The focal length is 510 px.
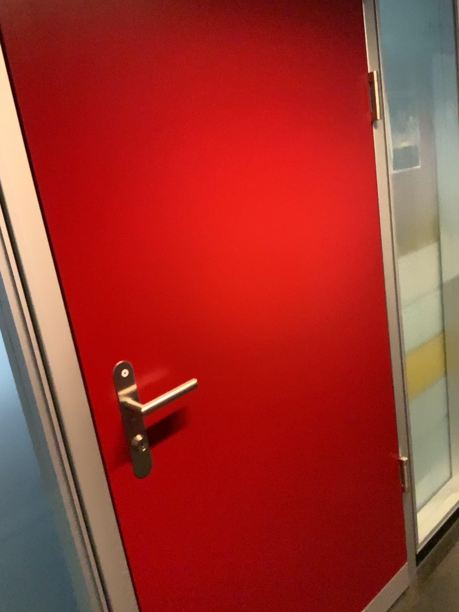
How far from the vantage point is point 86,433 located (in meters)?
0.89

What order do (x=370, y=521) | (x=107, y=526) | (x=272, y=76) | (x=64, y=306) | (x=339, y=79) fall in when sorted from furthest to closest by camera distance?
(x=370, y=521), (x=339, y=79), (x=272, y=76), (x=107, y=526), (x=64, y=306)

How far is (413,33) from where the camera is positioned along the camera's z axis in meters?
1.69

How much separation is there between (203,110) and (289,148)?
0.26 meters

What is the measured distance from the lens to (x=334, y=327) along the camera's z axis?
1.35 m

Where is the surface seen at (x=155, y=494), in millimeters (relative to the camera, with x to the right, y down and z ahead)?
(-144, 385, 1011)

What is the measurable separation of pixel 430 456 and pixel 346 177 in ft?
4.02

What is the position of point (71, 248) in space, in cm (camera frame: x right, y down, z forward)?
(-26, -8, 85)

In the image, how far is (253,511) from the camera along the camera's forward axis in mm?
1204

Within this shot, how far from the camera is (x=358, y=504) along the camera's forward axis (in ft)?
4.94

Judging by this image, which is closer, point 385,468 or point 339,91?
point 339,91

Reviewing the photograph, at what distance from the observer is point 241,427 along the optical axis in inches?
45.4

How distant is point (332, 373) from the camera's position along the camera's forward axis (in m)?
1.36

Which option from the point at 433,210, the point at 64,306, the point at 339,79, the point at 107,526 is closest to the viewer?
the point at 64,306

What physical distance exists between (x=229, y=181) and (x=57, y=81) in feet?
1.28

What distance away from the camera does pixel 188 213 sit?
1.01 metres

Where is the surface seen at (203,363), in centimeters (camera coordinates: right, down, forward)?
(-5, 13, 106)

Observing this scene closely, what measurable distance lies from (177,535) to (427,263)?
4.23ft

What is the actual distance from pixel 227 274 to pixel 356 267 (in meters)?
0.47

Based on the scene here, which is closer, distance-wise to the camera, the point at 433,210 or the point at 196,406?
the point at 196,406

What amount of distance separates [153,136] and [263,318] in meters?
0.46

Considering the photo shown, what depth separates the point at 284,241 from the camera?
1195 millimetres

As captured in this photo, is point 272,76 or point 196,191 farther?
point 272,76
